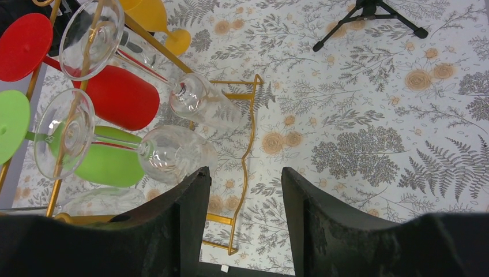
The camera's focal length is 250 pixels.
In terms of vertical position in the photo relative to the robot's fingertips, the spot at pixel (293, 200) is further down.
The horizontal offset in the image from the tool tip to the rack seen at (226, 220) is 3.4 cm to the left.
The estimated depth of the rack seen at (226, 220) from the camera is 43.8 cm.
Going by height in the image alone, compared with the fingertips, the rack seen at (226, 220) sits lower.
